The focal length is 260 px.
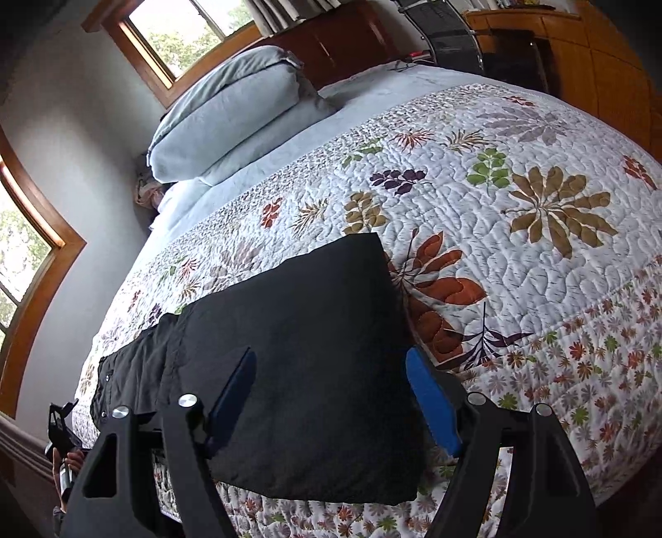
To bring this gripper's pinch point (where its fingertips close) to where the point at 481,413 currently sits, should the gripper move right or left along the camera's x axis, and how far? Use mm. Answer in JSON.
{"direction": "right", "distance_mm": 48}

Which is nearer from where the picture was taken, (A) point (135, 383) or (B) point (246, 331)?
(B) point (246, 331)

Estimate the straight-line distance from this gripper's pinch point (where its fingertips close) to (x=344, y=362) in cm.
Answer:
3.8

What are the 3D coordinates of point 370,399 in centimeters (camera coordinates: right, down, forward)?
(2.4, 7.2, 14.1)

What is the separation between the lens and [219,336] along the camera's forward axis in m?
0.235

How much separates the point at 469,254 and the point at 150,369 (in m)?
0.436

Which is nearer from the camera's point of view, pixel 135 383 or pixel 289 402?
pixel 289 402

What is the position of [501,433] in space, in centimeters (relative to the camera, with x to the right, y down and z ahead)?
(5.2, 4.7, 5.5)

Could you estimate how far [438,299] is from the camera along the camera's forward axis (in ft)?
0.690

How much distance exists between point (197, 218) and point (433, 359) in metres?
0.917

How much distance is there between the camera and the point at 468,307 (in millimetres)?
189

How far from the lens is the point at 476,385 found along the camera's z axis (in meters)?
0.152

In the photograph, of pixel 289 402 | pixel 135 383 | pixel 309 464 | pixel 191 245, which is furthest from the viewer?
pixel 191 245

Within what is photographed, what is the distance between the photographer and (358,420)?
5.31 inches

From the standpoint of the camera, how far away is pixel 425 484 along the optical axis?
127 millimetres

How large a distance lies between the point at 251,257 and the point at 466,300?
0.367m

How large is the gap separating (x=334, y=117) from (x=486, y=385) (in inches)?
35.51

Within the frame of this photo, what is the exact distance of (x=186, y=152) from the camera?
0.793 meters

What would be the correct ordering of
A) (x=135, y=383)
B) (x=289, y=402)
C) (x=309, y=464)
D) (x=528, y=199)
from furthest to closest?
1. (x=135, y=383)
2. (x=528, y=199)
3. (x=289, y=402)
4. (x=309, y=464)

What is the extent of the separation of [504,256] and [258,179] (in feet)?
2.429

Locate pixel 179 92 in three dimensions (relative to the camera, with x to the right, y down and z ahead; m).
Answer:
(-1.263, -1.578, 1.397)

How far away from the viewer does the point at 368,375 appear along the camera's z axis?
0.152m

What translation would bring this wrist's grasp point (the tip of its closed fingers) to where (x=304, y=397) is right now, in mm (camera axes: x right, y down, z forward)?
(-18, 41, 28)

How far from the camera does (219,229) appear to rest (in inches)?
25.67

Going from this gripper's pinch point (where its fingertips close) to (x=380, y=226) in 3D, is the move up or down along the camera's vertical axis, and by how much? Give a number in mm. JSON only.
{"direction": "up", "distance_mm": 103}

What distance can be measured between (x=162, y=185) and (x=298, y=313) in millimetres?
2190
